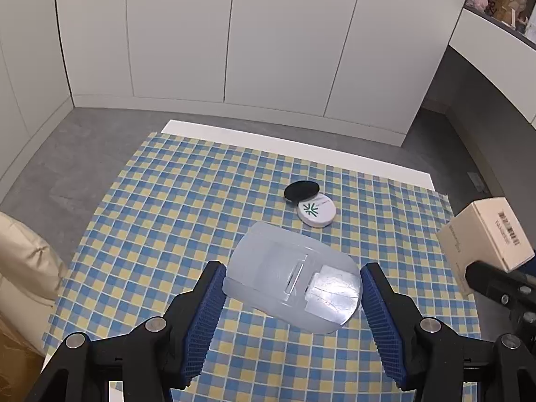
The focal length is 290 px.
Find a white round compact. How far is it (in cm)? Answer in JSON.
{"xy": [317, 212], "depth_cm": 41.9}
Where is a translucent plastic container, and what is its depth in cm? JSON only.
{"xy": [294, 277], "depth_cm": 10.8}
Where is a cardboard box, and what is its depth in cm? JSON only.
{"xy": [485, 231], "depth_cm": 14.9}
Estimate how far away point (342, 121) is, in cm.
133.8
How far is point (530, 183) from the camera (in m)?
1.080
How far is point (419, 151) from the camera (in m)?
1.459
